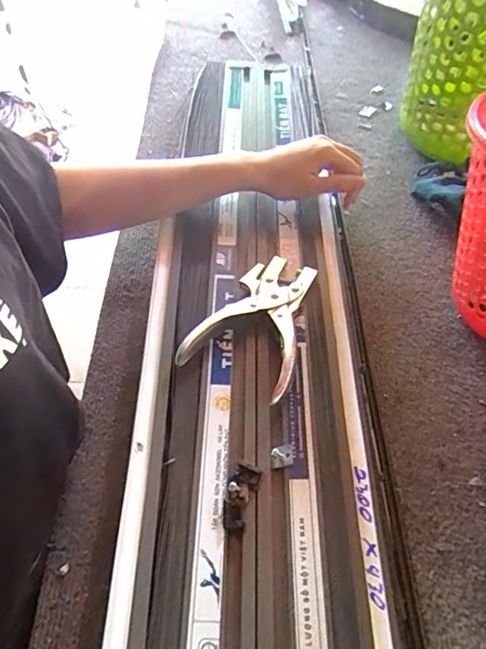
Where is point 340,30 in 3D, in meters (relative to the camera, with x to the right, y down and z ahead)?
(0.167, -0.503, 0.793)

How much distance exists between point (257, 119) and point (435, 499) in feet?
1.644

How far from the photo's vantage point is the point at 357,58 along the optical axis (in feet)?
2.463

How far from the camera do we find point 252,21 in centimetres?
79.9

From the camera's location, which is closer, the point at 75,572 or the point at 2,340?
the point at 2,340

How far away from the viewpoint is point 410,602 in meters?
0.331

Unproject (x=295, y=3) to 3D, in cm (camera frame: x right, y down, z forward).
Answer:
(8.7, -53.8, 77.7)

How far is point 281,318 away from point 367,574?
0.684 feet

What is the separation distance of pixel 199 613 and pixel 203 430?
126mm

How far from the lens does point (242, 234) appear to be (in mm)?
506

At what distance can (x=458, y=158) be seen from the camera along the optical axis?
1.865 feet

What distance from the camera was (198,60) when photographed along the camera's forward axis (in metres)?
0.731

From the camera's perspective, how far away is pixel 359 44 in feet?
2.481

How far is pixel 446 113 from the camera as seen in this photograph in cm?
55.2

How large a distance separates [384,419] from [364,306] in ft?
0.411

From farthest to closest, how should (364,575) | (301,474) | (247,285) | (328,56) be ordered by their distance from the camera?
(328,56)
(247,285)
(301,474)
(364,575)

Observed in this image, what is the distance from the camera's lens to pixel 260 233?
1.680ft

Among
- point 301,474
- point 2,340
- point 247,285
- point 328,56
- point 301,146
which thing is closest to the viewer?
point 2,340

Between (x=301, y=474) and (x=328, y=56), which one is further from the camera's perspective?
(x=328, y=56)

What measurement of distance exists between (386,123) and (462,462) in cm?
48.6

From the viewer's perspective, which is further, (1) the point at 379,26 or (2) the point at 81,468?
(1) the point at 379,26

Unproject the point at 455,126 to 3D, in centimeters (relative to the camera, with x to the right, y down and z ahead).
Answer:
(25.5, -23.8, 55.4)

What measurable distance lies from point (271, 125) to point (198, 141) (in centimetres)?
10.2
